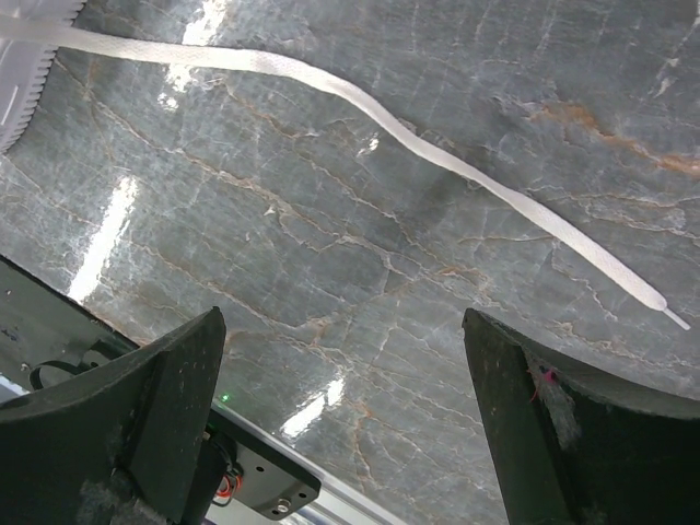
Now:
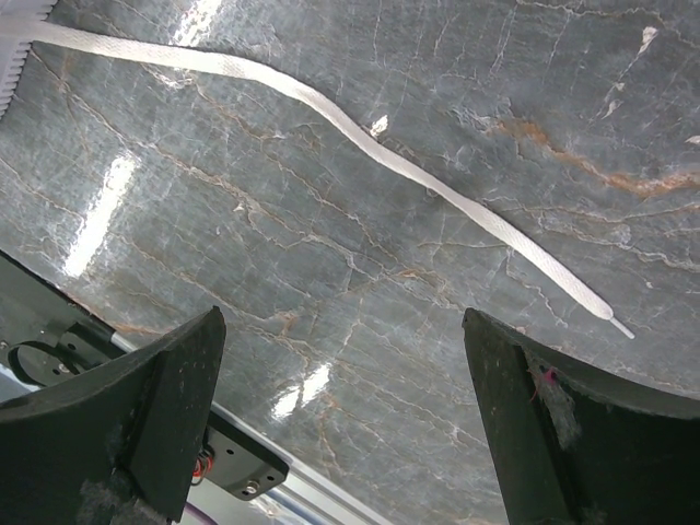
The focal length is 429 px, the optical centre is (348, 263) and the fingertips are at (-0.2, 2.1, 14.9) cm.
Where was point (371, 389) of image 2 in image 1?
[408, 397]
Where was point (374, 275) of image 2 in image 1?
[412, 275]
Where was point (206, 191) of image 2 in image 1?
[235, 196]
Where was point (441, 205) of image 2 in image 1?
[482, 198]
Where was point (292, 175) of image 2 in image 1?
[326, 174]
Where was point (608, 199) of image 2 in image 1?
[660, 182]
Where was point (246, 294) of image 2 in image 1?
[277, 302]
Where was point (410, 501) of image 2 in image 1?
[449, 514]
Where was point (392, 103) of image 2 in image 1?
[431, 93]
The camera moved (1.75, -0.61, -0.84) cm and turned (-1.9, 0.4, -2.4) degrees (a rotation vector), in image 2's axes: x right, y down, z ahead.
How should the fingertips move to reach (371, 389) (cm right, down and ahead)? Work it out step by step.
Match in image 1: (408, 397)
Lens distortion: small
Corrected for the turn = (408, 397) rotated by (1.9, -0.4, 2.4) degrees = (399, 384)
Shift in x = 399 − 371 = 28 px
Pixels from centre = 399 − 348 = 51 px
Depth = (focal length × move right − pixels from centre × move ahead) ÷ shift = (429 × 1.75 − 51 × (-0.84)) ÷ 28 = (750.75 − (-42.84)) ÷ 28 = 793.59 ÷ 28 = 28.3 cm
Right of the camera = (x − centre x) × depth ÷ focal length = (371 − 348) × 28.3 ÷ 429 = 1.5 cm
Down from the camera = (y − centre y) × depth ÷ focal length = (389 − 263) × 28.3 ÷ 429 = 8.3 cm
From the fingertips = (right, down, depth) − fingertips = (1.5, 8.3, 28.3) − (-0.2, 2.1, 14.9) = (1.7, 6.2, 13.4) cm
Between the fingers? no
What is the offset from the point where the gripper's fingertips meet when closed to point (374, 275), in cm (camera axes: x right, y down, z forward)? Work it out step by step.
Match in image 1: (412, 275)
Lens distortion: small
Corrected for the turn = (412, 275) rotated by (1.9, -0.4, 2.4) degrees = (409, 263)
Shift in x = 409 − 374 = 35 px
Pixels from centre = 409 − 348 = 61 px
Depth = (focal length × move right − pixels from centre × move ahead) ÷ shift = (429 × 1.75 − 61 × (-0.84)) ÷ 35 = (750.75 − (-51.24)) ÷ 35 = 801.99 ÷ 35 = 22.9 cm
Right of the camera = (x − centre x) × depth ÷ focal length = (374 − 348) × 22.9 ÷ 429 = 1.4 cm
Down from the camera = (y − centre y) × depth ÷ focal length = (275 − 263) × 22.9 ÷ 429 = 0.6 cm
From the fingertips = (right, down, depth) − fingertips = (1.4, 0.6, 22.9) − (-0.2, 2.1, 14.9) = (1.6, -1.5, 8.0) cm
Between the fingers? no
